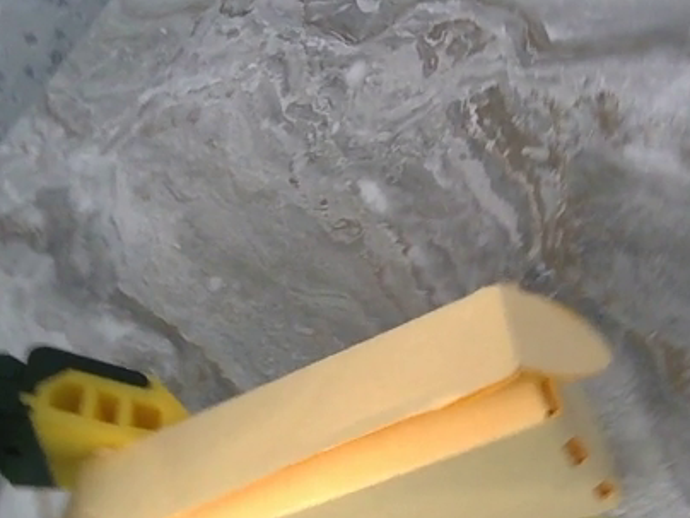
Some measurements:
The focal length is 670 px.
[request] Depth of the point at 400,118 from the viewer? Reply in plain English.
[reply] The point at 400,118 is at a depth of 42.1 cm.
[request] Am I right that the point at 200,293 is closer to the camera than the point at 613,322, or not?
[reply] Nope.
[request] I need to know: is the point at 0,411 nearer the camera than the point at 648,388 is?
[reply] Yep.
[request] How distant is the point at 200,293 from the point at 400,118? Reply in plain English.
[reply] Taking depth into account, the point at 400,118 and the point at 200,293 are 16.6 cm apart.
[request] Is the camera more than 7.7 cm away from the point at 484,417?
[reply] Yep.
